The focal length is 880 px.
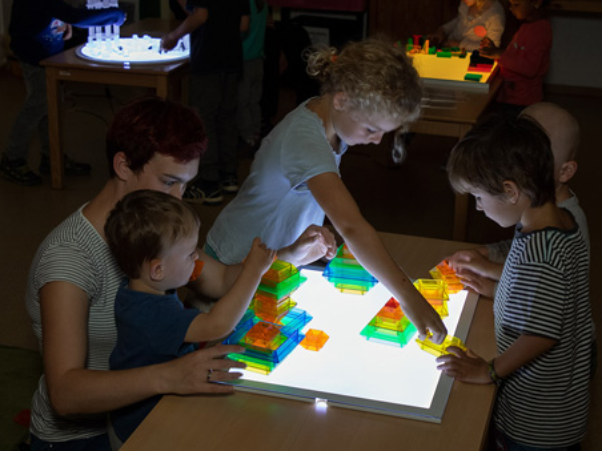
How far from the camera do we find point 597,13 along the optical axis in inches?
279

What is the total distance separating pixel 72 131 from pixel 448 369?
471 cm

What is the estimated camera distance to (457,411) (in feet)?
5.33

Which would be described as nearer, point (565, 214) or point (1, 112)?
point (565, 214)

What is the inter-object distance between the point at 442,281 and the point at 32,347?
6.22 feet

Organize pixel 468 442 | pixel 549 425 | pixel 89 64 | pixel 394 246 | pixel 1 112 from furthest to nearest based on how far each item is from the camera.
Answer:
pixel 1 112
pixel 89 64
pixel 394 246
pixel 549 425
pixel 468 442

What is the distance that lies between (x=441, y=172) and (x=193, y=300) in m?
3.46

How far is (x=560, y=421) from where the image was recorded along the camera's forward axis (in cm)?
189

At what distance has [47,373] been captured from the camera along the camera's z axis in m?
1.70

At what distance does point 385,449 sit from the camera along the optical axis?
1516 millimetres

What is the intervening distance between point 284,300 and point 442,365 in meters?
0.39

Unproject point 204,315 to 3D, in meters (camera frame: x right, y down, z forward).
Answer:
(-0.18, 0.17, 1.66)

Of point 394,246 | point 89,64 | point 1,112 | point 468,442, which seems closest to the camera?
point 468,442

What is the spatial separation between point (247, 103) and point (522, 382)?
3934 millimetres

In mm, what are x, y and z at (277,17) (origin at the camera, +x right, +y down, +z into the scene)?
(-207, -1851, 7829)

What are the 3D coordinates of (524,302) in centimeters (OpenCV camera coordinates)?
(46, 16, 179)

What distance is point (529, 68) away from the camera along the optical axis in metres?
4.51

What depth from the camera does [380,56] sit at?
201 cm

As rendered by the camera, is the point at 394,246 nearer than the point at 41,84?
Yes

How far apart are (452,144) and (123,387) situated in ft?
15.5

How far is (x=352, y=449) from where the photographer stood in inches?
59.7

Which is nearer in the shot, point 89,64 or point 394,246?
point 394,246

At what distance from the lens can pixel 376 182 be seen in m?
5.26
